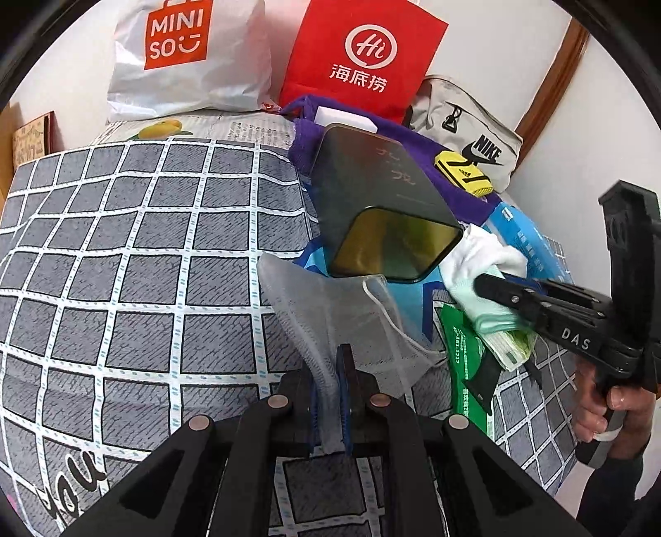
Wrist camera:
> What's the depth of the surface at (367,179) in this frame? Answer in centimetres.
13.4 centimetres
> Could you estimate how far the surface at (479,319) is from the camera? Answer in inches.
6.2 inches
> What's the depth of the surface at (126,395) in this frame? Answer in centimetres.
8.2 centimetres
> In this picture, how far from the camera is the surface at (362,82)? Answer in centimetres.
31.5 centimetres
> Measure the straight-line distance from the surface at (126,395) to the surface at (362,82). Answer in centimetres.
47.6 centimetres
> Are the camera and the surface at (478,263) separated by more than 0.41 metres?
no
